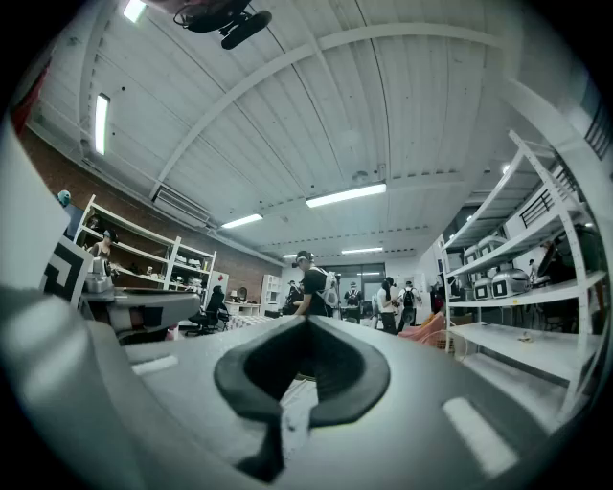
1. From the camera, how far is the surface at <332, 170>? Reply in plain English.
Approximately 6.5 ft.
2. Which is farther from the spot the photo was taken from, the surface at <279, 154> or the surface at <398, 201>? Reply in plain English.
The surface at <398, 201>, by depth.
3. What's the distance from my viewpoint to the surface at <310, 184>? Reply in plain English.
The surface at <310, 184> sits about 7.4 ft away.
4. So how far is the surface at <229, 232> from the surface at <246, 271>? Reply in plain English.
About 4.9 ft.
5. Say how far the surface at <279, 154> is from the surface at <332, 170>. Reply in plain English.
Estimated: 2.6 ft.
6. The surface at <229, 232> or the surface at <334, 204>: which one is nearer the camera? Reply in plain English.
The nearer one is the surface at <334, 204>.
7. I'd like the distance from the camera to the surface at <246, 271>. Reply in plain English.
It's about 15.7 ft away.
8. Based on this photo, what's the distance between the surface at <310, 184> and the surface at <334, 204>? Reply in plain English.
About 2.4 ft, straight-line.
